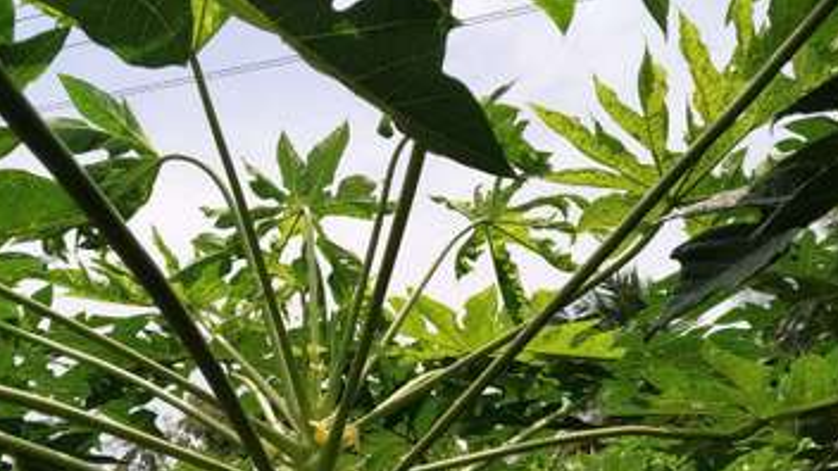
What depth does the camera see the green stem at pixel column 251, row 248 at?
around 237.4cm
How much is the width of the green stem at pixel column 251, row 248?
around 2.1cm
